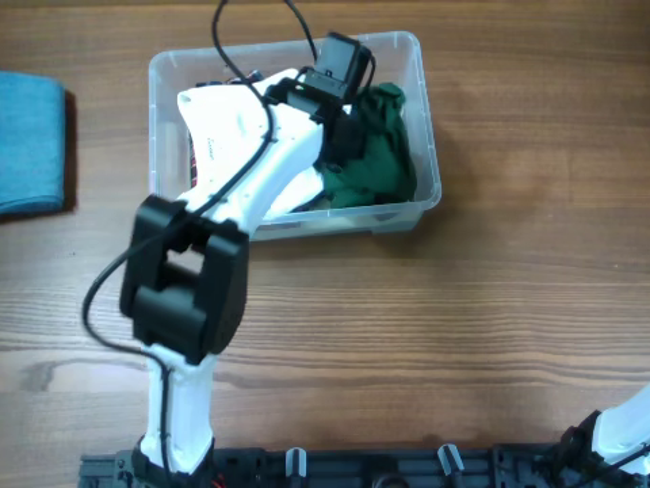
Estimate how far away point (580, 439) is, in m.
0.705
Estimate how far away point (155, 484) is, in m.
0.687
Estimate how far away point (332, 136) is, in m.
0.661
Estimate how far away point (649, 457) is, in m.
0.634
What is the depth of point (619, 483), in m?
0.681
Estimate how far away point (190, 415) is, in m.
0.612
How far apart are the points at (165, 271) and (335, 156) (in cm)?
35.5
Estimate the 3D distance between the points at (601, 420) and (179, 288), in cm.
47.7
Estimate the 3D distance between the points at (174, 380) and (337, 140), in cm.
30.4
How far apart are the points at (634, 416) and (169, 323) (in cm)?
45.9
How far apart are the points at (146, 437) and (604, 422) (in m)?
0.493
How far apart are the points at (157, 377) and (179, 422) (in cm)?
6.3
